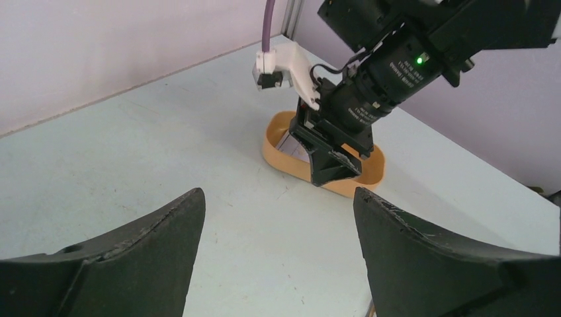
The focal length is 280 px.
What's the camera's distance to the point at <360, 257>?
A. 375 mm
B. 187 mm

A. 375 mm

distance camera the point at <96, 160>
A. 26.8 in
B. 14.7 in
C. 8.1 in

B. 14.7 in

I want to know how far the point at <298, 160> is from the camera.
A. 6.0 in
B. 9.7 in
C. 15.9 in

C. 15.9 in

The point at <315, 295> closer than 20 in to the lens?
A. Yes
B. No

A. Yes

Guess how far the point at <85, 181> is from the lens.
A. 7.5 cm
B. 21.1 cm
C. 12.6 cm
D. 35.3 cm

D. 35.3 cm

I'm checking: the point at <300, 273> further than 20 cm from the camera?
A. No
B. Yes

B. Yes

